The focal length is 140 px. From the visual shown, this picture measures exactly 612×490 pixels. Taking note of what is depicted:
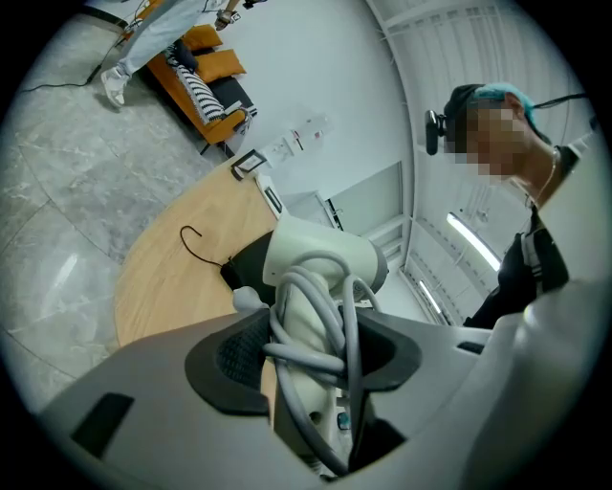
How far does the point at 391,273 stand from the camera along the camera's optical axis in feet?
16.662

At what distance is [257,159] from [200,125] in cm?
91.7

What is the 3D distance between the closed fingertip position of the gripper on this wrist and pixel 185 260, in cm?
19.8

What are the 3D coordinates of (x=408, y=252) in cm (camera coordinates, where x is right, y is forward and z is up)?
(340.8, 403.3, -38.1)

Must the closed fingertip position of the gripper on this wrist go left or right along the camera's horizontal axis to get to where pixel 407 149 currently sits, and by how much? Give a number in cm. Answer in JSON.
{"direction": "right", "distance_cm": 183.9}

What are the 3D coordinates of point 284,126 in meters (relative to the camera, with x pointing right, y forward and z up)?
(-0.224, 1.482, 1.383)

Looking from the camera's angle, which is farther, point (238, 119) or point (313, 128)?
point (313, 128)

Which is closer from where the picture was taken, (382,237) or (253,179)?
(253,179)

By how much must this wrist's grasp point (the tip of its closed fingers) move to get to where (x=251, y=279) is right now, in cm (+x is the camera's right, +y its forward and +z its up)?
(-11.8, 18.1, -3.1)

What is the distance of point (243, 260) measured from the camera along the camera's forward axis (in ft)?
0.980

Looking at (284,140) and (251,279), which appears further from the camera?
(284,140)

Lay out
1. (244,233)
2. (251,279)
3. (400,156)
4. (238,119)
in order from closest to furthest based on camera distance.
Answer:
(251,279)
(244,233)
(238,119)
(400,156)

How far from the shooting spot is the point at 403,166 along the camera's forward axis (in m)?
2.185

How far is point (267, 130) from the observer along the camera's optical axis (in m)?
1.473

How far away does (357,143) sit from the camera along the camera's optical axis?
1780 mm

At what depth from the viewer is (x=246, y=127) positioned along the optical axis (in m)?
1.119

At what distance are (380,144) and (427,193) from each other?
153.7 cm

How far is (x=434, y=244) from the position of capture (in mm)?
2806

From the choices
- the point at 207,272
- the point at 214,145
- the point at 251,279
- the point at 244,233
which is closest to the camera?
the point at 207,272

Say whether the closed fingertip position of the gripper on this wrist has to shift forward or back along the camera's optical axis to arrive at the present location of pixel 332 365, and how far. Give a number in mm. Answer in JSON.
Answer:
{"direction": "back", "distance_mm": 53}

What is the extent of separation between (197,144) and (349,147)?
188.8 cm

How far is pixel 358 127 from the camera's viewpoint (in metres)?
1.624

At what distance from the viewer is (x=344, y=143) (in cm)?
175.5

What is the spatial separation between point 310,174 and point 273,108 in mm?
991

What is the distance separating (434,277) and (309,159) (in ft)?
15.133

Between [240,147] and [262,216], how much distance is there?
1584 mm

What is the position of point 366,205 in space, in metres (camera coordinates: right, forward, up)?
(1.321, 2.803, 0.729)
